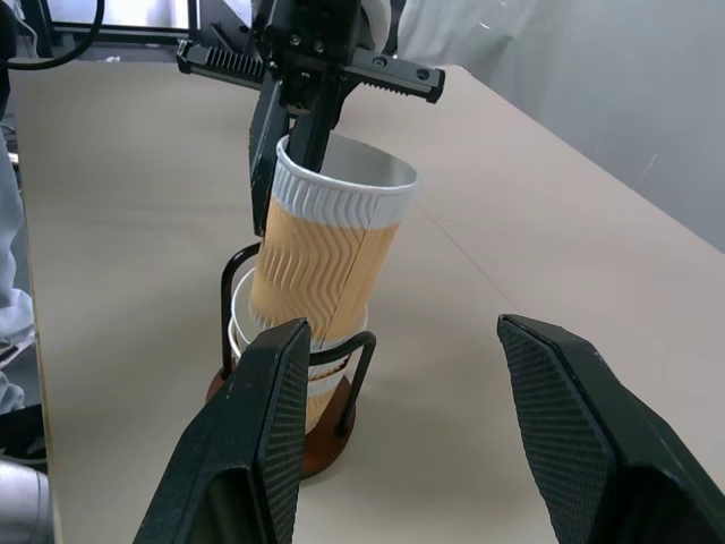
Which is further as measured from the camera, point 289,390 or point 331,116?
point 331,116

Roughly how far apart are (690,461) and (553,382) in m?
0.021

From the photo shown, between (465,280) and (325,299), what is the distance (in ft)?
0.894

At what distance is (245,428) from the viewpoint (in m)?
0.065

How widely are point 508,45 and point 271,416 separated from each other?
1.105m

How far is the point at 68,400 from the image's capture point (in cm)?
28.8

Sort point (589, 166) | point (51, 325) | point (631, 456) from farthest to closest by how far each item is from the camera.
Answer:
point (589, 166), point (51, 325), point (631, 456)

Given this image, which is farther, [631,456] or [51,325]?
[51,325]

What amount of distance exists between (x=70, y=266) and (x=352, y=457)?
0.276 m

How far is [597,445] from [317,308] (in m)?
0.148

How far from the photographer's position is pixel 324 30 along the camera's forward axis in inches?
6.98

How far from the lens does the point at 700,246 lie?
0.606m

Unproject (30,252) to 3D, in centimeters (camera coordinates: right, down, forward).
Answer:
(-27.5, -1.8, 37.0)

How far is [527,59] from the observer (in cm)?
96.3

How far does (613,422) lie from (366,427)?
26.6 cm

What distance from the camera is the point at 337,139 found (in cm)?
21.1

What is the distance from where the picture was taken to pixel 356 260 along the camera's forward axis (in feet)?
0.623

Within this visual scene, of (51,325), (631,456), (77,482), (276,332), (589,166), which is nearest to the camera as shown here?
(631,456)

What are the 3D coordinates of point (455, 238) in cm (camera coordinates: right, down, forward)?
(11.0, -3.9, 49.5)

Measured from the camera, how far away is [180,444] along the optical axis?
0.212 feet

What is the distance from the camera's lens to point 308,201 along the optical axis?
17.1 centimetres

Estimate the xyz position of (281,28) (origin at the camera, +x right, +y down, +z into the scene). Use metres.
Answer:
(-0.030, -0.098, 0.176)

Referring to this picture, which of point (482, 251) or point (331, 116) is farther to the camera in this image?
point (482, 251)
